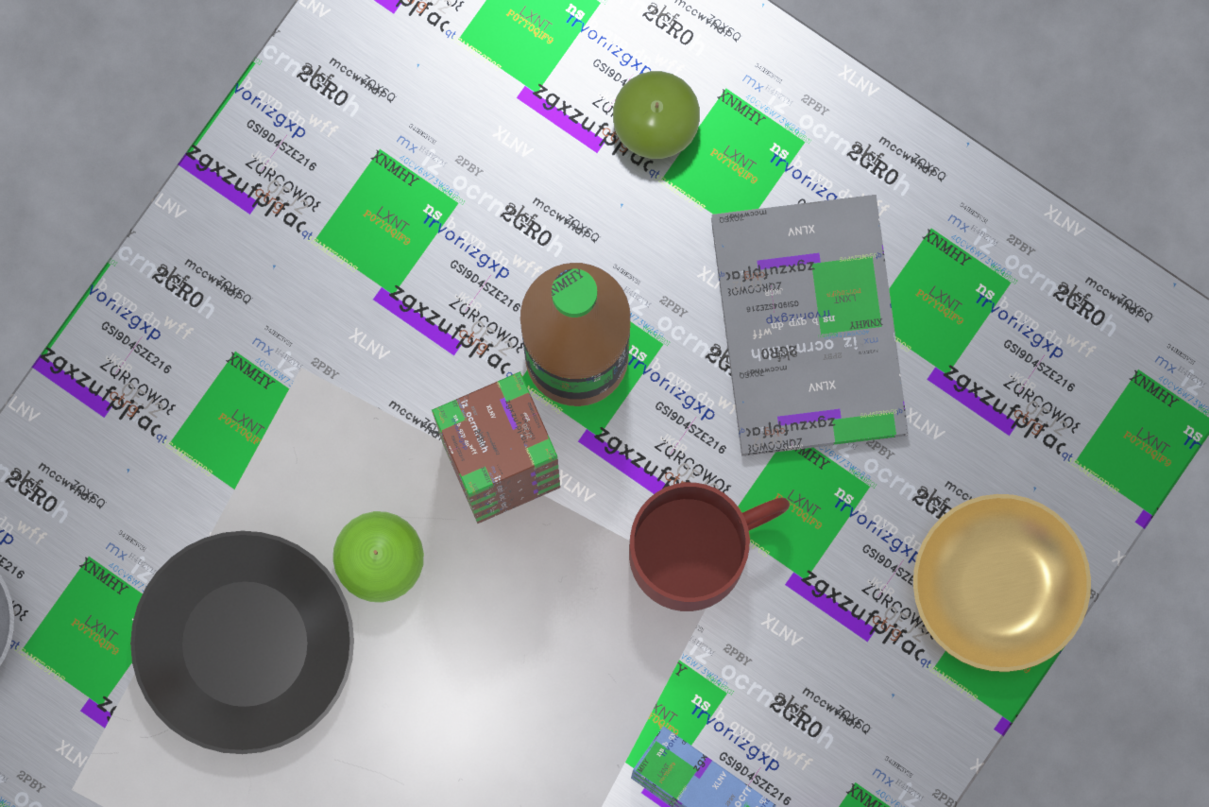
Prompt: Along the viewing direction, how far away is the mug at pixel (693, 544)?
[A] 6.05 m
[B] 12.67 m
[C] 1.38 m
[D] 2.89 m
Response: [D] 2.89 m

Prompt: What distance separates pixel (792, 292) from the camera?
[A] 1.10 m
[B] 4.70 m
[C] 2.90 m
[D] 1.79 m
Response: [C] 2.90 m

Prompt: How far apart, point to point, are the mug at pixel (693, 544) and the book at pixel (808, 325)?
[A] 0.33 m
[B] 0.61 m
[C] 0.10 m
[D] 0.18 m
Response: [D] 0.18 m

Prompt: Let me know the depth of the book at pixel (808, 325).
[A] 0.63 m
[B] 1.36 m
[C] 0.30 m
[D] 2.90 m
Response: [D] 2.90 m

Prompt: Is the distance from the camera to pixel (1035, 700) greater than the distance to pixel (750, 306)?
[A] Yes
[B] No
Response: [A] Yes

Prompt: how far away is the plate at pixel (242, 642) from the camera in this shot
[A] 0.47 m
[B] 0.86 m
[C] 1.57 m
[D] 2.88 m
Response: [D] 2.88 m

